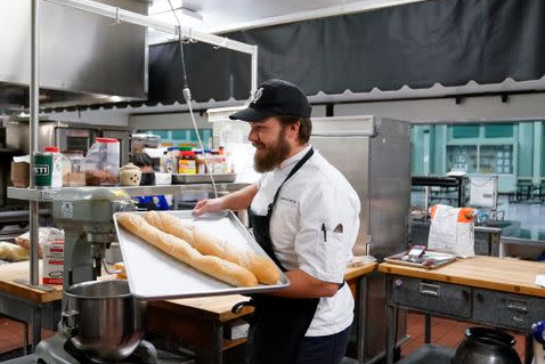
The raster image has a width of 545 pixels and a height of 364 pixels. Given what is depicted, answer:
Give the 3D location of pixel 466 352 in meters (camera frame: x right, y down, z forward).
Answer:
(1.23, 1.08, 3.50)

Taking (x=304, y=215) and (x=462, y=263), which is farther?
(x=462, y=263)

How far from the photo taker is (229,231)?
2135 mm

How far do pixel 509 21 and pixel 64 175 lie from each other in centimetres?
322

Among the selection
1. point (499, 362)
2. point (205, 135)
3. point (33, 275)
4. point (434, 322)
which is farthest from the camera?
point (205, 135)

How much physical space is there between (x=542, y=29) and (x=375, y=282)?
2.11m

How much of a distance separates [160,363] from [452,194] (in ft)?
16.2

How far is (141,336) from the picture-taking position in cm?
195

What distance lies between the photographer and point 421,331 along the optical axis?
5.11 meters

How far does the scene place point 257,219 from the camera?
2.05 m

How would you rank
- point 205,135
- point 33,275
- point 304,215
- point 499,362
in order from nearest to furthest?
1. point 304,215
2. point 33,275
3. point 499,362
4. point 205,135

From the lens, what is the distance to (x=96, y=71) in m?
4.79

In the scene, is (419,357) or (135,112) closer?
(419,357)

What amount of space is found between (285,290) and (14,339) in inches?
143

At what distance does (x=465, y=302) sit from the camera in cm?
329

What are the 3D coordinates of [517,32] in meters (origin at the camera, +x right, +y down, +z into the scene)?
(1.72, -1.05, 3.95)

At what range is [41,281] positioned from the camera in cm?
264

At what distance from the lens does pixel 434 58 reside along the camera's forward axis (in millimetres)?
4267

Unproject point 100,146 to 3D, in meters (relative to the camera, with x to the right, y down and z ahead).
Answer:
(-0.86, -0.18, 2.68)

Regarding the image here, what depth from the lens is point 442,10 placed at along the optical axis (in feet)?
13.8

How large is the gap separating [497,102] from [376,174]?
2.31 metres

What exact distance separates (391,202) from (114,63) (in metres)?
2.79

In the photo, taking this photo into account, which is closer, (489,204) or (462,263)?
(462,263)
